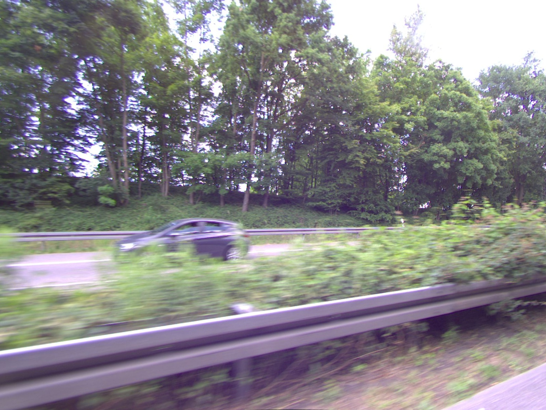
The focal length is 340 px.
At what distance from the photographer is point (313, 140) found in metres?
27.1

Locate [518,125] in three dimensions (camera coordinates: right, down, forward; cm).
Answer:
(2296, -713, 3019)

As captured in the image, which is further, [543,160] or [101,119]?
[543,160]

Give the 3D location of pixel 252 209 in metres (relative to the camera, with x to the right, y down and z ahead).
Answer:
(-1.27, 0.32, 21.63)

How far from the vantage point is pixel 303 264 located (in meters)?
3.34

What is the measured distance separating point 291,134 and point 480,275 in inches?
783

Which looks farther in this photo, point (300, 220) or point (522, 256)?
point (300, 220)

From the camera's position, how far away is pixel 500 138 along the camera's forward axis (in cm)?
3132

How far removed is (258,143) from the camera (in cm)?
2985

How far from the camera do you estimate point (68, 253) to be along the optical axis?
40.7ft

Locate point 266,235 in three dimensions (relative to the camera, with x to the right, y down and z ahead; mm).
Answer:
(-220, 1029, 11784)

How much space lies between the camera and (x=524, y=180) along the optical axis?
124 ft

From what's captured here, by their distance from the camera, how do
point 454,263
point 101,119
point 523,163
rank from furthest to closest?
point 523,163 > point 101,119 > point 454,263

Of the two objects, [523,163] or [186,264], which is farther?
[523,163]

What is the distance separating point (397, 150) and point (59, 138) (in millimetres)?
21708

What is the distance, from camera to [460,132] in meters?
25.1

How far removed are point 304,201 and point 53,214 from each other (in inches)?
609

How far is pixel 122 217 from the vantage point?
18013 millimetres

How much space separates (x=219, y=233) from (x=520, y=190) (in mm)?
40221

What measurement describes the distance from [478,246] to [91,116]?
23.6 meters

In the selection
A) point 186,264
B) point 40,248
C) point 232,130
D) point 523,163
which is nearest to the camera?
point 186,264

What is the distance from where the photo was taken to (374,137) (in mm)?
23559

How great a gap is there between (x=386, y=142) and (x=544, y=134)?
24.0 metres
